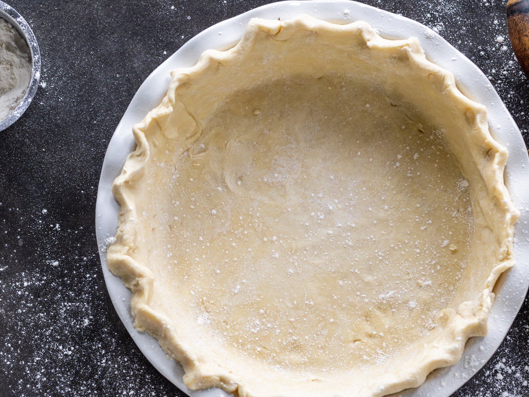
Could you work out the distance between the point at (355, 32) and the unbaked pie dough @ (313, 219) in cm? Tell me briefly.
11.7 centimeters or so.

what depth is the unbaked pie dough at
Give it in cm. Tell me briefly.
It's about 39.5 centimeters away.

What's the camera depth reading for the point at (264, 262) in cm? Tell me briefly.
39.2 centimeters.

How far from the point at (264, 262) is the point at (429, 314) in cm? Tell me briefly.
10.7 centimeters or so.

